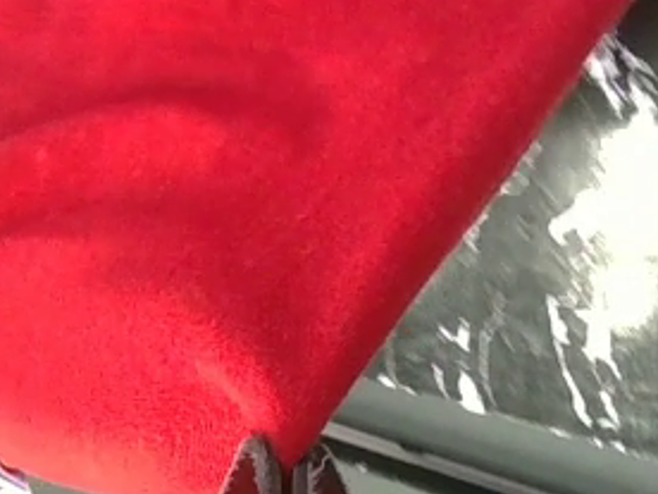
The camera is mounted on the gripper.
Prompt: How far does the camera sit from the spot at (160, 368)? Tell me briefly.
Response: Looking through the camera, the spot at (160, 368) is about 19.4 cm away.

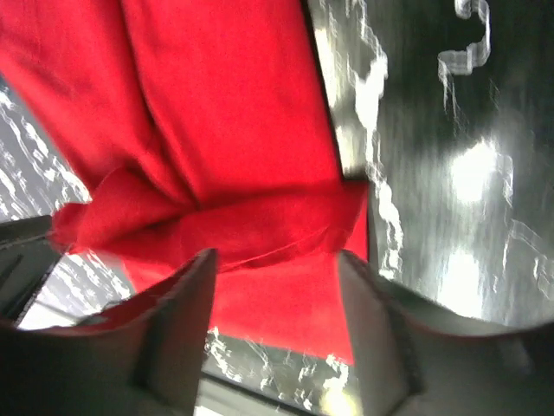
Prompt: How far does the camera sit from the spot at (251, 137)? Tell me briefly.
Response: Looking through the camera, the spot at (251, 137) is about 18.0 cm away.

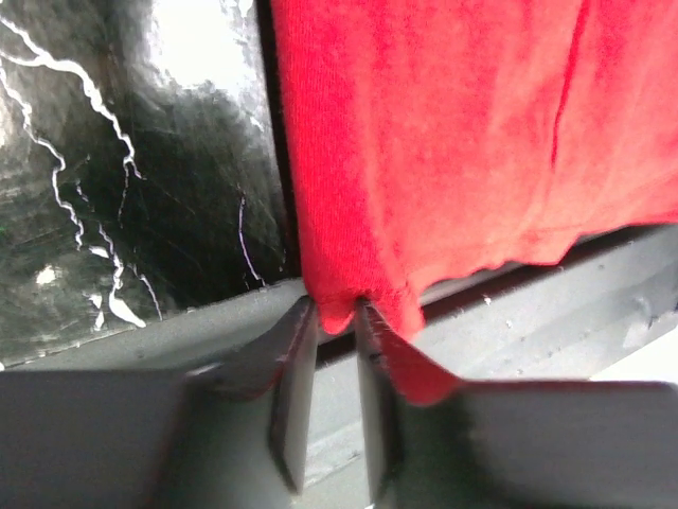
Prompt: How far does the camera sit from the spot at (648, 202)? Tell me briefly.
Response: Looking through the camera, the spot at (648, 202) is about 20.6 cm away.

